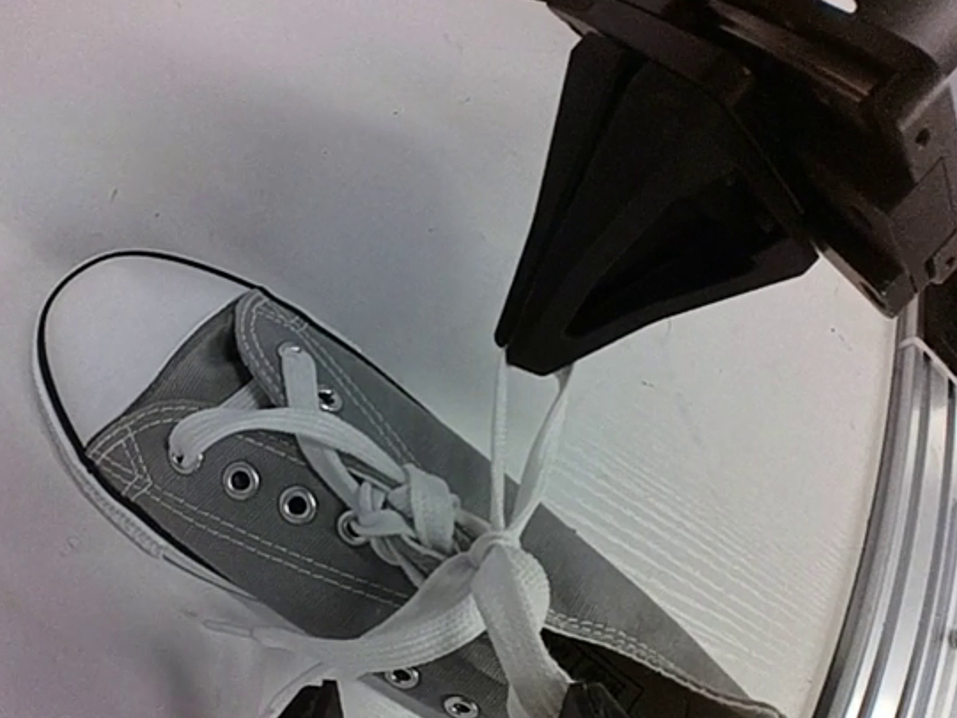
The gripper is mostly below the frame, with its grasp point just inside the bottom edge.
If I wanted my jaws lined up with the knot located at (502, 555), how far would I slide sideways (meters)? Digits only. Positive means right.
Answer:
0.008
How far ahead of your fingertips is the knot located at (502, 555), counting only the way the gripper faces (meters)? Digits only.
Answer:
0.030
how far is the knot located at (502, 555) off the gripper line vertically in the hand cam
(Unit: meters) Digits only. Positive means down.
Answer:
-0.009
